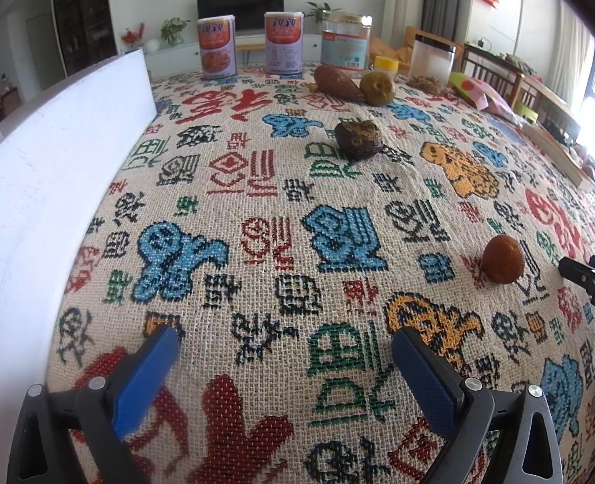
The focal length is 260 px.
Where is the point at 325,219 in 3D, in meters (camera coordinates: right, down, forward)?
(0.018, -0.014, 0.160)

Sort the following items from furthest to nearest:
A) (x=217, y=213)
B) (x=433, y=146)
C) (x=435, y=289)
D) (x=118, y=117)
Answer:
(x=433, y=146) → (x=118, y=117) → (x=217, y=213) → (x=435, y=289)

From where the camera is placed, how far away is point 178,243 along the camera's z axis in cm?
14.2

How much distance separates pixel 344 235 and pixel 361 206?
3.1cm

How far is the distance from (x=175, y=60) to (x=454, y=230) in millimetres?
2990

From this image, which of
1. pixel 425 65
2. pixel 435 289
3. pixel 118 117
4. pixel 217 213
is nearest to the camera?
pixel 435 289

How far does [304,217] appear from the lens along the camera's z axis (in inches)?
6.29

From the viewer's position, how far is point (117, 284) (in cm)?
12.2

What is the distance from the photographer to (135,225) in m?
0.151

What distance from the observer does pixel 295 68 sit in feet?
1.231

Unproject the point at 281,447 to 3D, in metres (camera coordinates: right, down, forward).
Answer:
(-0.005, 0.082, 0.080)

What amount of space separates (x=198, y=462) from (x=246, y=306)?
0.256ft

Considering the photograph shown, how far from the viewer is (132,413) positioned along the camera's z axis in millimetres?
55

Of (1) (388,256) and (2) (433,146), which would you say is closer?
(1) (388,256)

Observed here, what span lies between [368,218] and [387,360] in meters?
0.090

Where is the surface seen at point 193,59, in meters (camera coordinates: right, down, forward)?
(-1.046, -1.928, 2.029)

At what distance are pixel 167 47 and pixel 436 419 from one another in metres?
3.141

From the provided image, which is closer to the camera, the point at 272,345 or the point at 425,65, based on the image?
the point at 272,345

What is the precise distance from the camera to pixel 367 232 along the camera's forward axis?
154 millimetres

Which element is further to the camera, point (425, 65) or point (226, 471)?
point (425, 65)

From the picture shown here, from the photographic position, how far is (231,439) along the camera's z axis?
8.0cm

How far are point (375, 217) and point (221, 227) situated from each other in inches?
3.88

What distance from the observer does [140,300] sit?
0.385 ft
